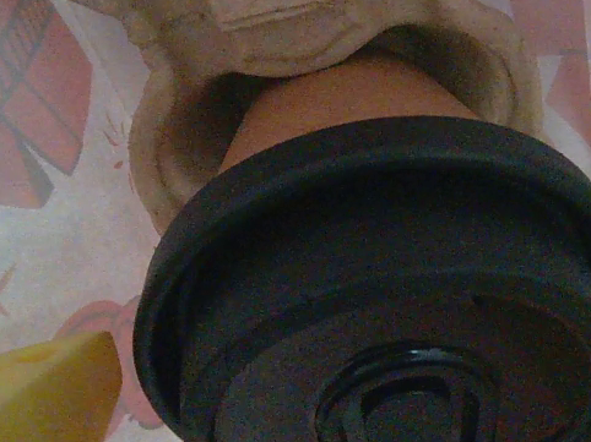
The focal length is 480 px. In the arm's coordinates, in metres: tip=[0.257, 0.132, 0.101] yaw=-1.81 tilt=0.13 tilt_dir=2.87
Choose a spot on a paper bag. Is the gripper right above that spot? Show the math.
Paper bag: at (20, 109)
Going straight down, the gripper lands at: (345, 351)
Offset right in the image ≈ -0.109 m
Offset up in the image ≈ 0.013 m
Image right, in the arm's axes = (cos(yaw), sin(yaw)) = (cos(-1.81), sin(-1.81)) = (-0.237, -0.972)
Image up, in the arm's axes = (-sin(yaw), cos(yaw)) = (0.972, -0.237)
Move = offset right * image right + offset up * image up = -0.109 * (-0.237, -0.972) + 0.013 * (0.972, -0.237) = (0.038, 0.103) m
Goal = tip + move = (0.257, 0.132) + (0.038, 0.103) = (0.295, 0.235) m
Length of the move = sqrt(0.038^2 + 0.103^2) = 0.110 m
Lined up (within 0.02 m)? 0.110 >= 0.02, so no
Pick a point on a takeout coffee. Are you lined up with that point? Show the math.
Takeout coffee: at (388, 267)
Going straight down, the gripper lands at: (345, 351)
Offset right in the image ≈ 0.006 m
Offset up in the image ≈ 0.035 m
Image right, in the arm's axes = (cos(yaw), sin(yaw)) = (cos(-1.81), sin(-1.81)) = (-0.237, -0.972)
Image up, in the arm's axes = (-sin(yaw), cos(yaw)) = (0.972, -0.237)
Move = offset right * image right + offset up * image up = 0.006 * (-0.237, -0.972) + 0.035 * (0.972, -0.237) = (0.033, -0.014) m
Goal = tip + move = (0.257, 0.132) + (0.033, -0.014) = (0.290, 0.118) m
Length of the move = sqrt(0.033^2 + (-0.014)^2) = 0.036 m
Lined up (within 0.02 m)? 0.036 >= 0.02, so no
